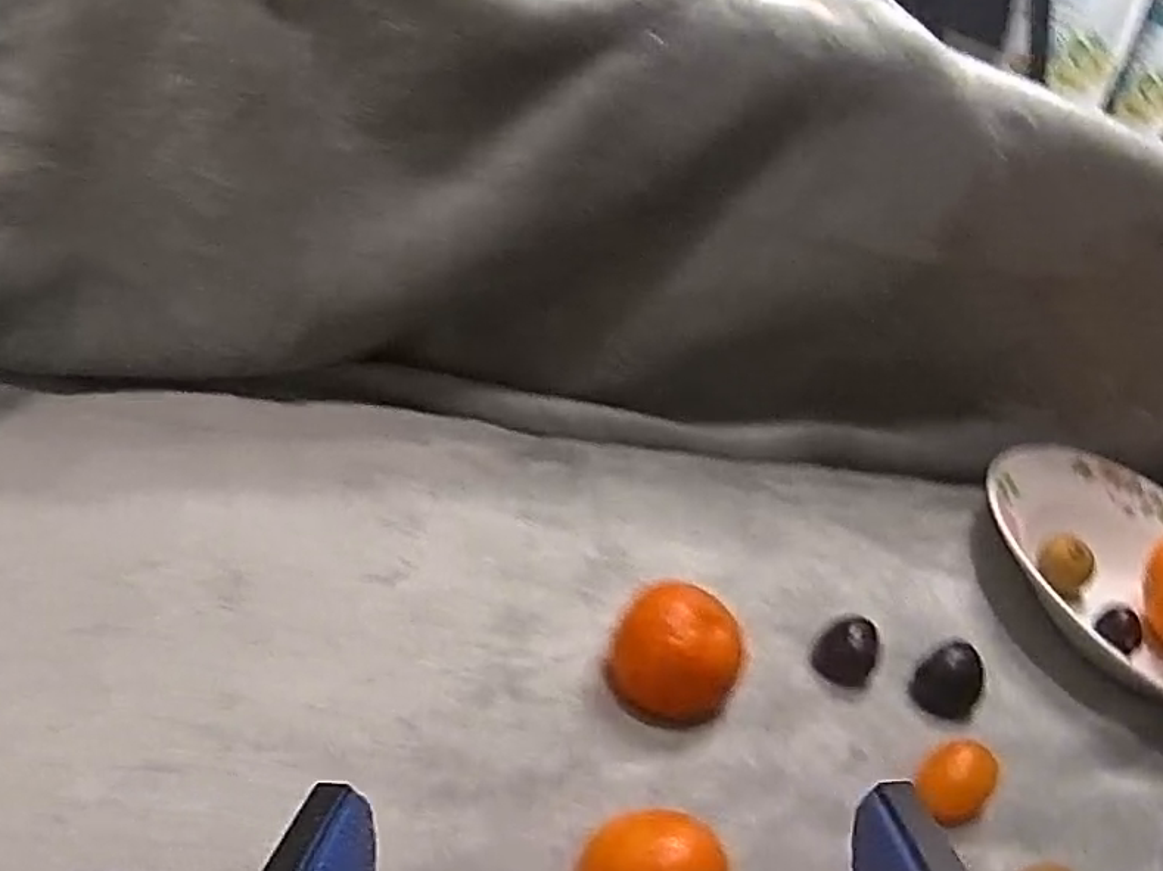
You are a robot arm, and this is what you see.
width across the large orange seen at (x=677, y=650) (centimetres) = 3.8
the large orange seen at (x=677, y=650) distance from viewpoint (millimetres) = 256
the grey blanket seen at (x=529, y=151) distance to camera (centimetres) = 29.9
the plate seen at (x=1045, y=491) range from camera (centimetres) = 39.9
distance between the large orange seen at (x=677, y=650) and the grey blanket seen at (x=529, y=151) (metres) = 0.184
